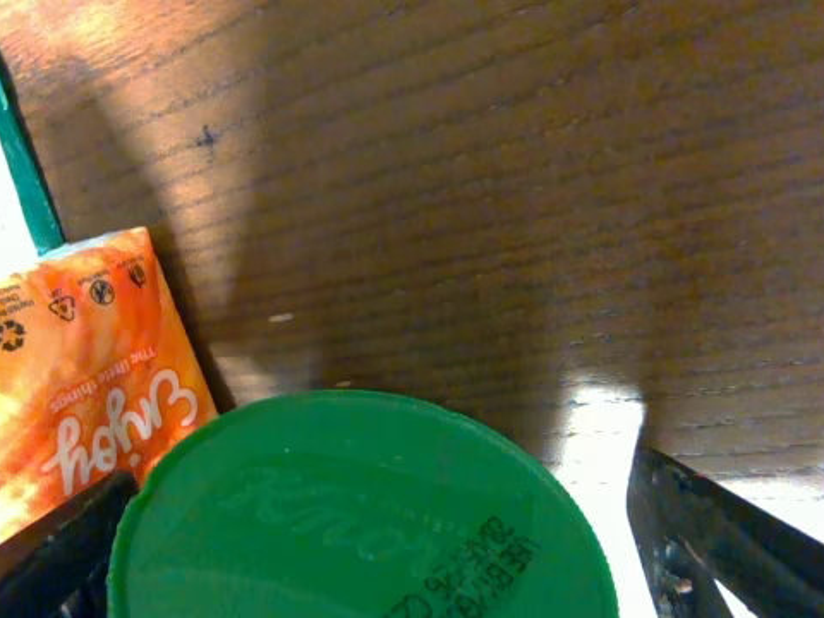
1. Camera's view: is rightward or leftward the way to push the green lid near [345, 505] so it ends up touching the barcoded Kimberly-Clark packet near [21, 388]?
leftward
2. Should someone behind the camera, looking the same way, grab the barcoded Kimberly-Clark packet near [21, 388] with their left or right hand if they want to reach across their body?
right
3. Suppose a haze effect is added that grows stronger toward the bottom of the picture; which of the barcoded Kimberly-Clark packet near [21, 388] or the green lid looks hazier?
the green lid
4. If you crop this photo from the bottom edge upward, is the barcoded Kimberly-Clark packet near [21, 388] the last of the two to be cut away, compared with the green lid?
yes
